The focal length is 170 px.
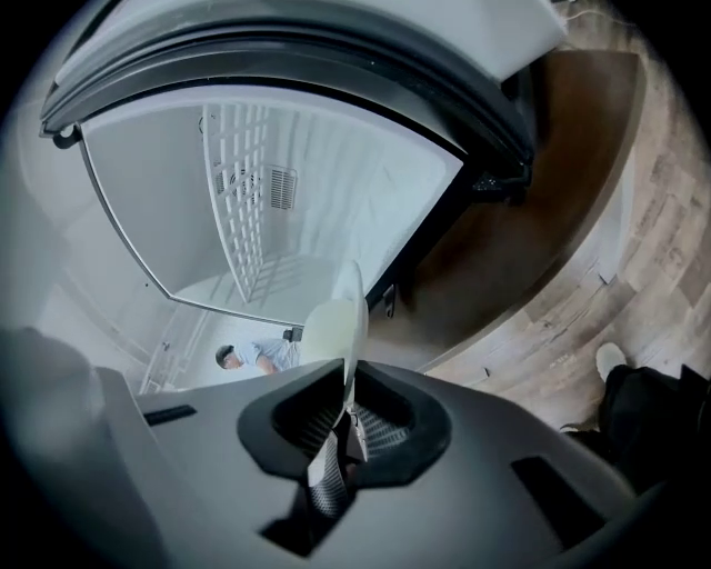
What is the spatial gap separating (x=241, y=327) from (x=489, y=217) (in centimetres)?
446.2

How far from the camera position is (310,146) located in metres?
0.25

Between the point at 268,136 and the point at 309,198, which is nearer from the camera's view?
the point at 268,136

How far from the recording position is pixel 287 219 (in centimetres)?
38.4

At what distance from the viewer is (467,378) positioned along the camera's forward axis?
0.71 m

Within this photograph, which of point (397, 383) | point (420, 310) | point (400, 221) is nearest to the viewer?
point (397, 383)

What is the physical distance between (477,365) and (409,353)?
2.706 ft

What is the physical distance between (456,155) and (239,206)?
0.28 meters

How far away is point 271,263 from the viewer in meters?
0.42

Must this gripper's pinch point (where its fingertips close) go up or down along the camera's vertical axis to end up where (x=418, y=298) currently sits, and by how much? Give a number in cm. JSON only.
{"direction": "up", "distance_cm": 3.1}

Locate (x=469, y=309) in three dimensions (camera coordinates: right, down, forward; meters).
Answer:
(0.107, 0.026, 0.137)

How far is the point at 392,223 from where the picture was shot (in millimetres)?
196

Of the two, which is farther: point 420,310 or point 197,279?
point 197,279

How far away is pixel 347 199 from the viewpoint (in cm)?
34.2

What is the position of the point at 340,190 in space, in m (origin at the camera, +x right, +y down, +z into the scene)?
(-0.028, -0.190, 0.326)

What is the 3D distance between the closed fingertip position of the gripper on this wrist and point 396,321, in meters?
0.16

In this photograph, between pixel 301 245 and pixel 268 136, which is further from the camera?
pixel 301 245

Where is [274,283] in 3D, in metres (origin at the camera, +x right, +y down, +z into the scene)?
(-0.196, 0.007, 0.395)

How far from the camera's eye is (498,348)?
63.6 cm

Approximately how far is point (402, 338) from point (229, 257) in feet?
0.94

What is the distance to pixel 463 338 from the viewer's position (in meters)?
0.14

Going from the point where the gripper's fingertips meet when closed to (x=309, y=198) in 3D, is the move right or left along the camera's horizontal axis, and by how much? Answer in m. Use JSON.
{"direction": "left", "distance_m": 0.091}

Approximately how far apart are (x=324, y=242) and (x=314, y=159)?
21.2cm

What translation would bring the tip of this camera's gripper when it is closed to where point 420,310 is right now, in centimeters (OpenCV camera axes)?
(9.1, -1.6, 9.7)

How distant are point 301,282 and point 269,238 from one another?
15.0 centimetres

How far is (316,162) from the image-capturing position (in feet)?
0.92

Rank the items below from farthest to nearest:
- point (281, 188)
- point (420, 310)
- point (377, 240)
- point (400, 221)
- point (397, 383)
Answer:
point (281, 188) → point (377, 240) → point (420, 310) → point (400, 221) → point (397, 383)
